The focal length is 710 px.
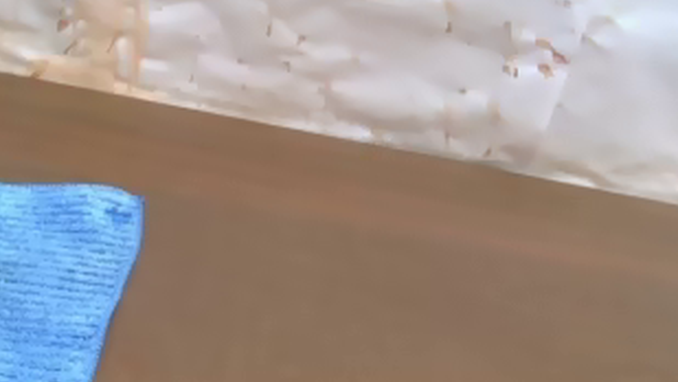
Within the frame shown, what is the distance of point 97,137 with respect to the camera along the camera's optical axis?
0.518m

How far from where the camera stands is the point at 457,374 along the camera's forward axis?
1.295 ft

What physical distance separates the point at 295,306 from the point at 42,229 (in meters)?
0.153

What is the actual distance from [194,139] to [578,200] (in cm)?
33.8

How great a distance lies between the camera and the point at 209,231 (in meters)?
0.450

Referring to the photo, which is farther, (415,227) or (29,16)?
(29,16)

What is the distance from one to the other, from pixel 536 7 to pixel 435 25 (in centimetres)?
8.3

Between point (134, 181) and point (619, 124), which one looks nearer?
point (134, 181)

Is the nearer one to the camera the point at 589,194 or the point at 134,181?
the point at 134,181

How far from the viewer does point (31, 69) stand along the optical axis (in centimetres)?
58.6

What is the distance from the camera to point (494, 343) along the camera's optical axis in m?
0.427

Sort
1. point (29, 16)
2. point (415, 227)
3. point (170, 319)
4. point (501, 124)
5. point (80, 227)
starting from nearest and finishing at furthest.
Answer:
point (170, 319)
point (80, 227)
point (415, 227)
point (29, 16)
point (501, 124)

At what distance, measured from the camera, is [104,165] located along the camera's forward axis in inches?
19.10

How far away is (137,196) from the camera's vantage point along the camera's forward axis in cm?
45.7

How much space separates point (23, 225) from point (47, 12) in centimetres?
24.5

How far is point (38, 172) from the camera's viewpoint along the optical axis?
0.457 metres

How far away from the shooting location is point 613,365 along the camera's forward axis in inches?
17.37

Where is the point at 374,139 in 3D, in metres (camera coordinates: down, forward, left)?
(-0.046, 0.645, -0.030)

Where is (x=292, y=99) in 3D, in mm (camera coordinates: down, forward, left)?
(-79, 623, 41)

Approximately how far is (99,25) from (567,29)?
39.0 cm

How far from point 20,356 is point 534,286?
0.335 m

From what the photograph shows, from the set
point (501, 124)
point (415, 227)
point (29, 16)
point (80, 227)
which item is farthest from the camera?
point (501, 124)

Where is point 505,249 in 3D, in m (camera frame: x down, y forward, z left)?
(0.043, 0.532, -0.120)
